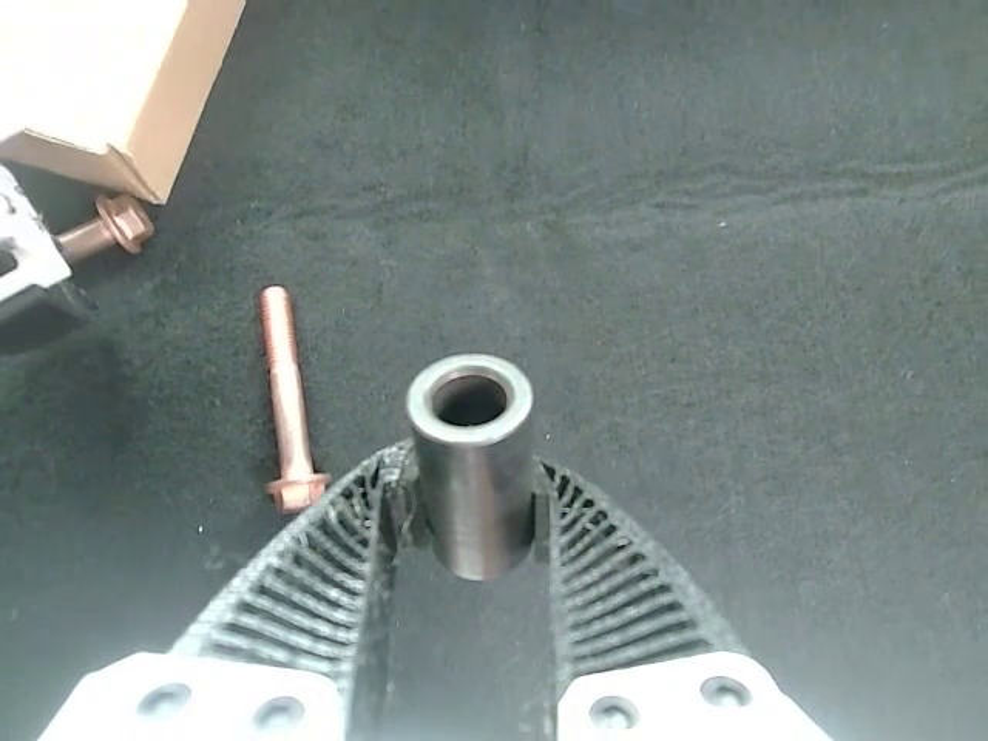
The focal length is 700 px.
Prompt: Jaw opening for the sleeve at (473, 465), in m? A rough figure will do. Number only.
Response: 0.02

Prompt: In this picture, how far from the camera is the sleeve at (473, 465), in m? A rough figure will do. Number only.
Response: 0.11

